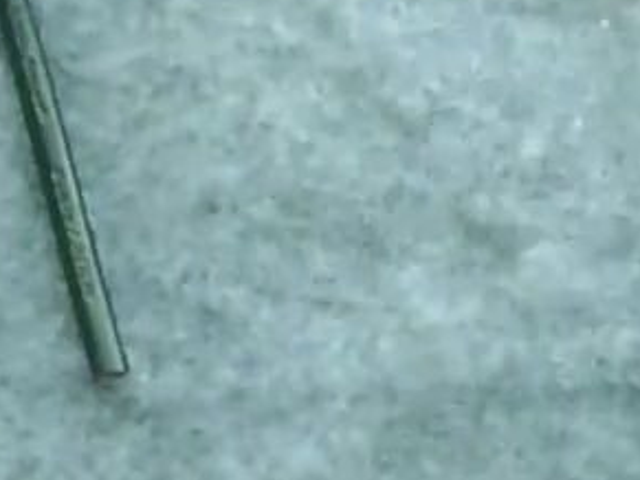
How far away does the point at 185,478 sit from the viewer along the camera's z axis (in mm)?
138

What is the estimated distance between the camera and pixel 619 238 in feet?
0.504

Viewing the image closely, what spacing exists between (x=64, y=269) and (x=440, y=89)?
6.3 cm

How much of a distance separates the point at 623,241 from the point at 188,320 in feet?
0.220

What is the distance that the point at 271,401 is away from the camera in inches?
5.58

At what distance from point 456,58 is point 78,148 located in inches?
2.34

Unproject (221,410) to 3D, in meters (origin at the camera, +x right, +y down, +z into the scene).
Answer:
(-0.014, 0.024, 0.141)

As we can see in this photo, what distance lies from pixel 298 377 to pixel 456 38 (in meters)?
0.059

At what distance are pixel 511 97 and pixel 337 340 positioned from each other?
0.047m

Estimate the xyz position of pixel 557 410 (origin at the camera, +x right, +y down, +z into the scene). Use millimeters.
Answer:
(35, 25, 146)

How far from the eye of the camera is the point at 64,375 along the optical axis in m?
0.140

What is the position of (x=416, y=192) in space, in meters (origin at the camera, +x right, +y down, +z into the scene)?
(0.015, -0.007, 0.152)

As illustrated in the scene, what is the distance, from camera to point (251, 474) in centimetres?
13.9

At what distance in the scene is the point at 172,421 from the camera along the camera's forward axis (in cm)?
14.0

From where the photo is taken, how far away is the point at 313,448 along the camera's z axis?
14.1 cm

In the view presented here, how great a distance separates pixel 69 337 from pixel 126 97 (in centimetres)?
3.7

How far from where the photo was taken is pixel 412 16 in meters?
0.160

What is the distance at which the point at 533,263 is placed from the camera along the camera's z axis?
151 millimetres
